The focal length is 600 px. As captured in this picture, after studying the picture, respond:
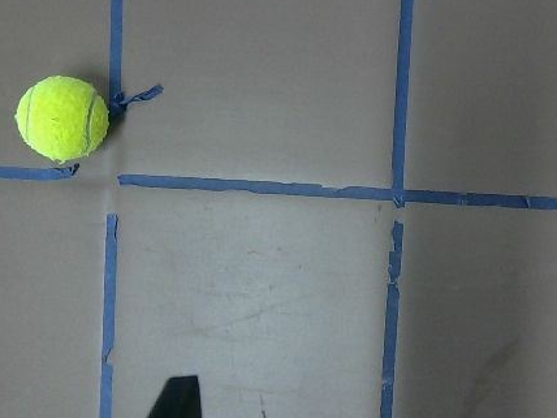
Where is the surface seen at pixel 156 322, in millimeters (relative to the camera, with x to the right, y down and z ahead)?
(-103, 96, 536)

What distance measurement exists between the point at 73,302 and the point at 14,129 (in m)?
0.157

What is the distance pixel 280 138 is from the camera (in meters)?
0.499

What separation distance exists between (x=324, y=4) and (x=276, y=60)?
0.060 meters

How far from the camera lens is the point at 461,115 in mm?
473

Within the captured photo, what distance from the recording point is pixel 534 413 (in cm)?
49.3

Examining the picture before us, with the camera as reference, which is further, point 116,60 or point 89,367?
point 89,367

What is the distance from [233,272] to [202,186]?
77 millimetres

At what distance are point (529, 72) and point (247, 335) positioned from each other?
1.045 feet

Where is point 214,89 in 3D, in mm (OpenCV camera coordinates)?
(-53, -100, 503)

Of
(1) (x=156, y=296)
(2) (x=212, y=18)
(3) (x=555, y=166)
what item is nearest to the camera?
(3) (x=555, y=166)

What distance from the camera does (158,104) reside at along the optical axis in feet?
1.680

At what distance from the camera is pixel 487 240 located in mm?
482

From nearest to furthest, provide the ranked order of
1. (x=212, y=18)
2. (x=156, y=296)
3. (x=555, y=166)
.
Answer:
(x=555, y=166)
(x=212, y=18)
(x=156, y=296)

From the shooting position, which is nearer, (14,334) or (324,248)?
(324,248)

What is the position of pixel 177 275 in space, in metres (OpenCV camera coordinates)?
(-0.085, 0.056, 0.528)

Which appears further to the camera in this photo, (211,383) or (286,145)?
(211,383)

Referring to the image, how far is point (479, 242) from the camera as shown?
0.483m

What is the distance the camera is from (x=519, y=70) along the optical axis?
0.461 metres

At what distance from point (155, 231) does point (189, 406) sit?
0.396 meters

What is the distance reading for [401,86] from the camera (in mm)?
478

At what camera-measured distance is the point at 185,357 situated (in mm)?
536
